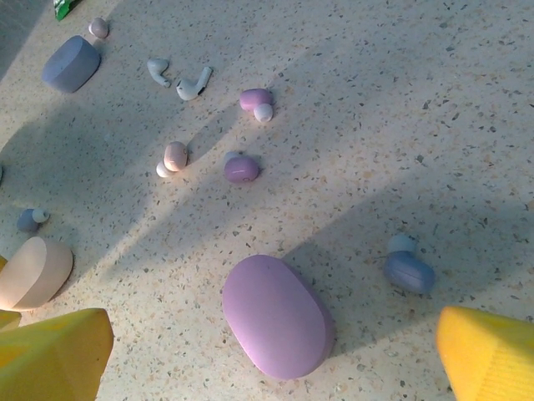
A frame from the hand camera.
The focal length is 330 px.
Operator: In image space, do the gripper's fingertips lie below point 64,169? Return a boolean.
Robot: True.
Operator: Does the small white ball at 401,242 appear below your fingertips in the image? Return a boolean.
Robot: False.
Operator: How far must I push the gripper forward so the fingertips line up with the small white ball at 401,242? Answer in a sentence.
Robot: It's 2 in.
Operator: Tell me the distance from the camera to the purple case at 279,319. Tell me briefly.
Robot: Maybe 6 in.
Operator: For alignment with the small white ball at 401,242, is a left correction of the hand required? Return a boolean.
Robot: False
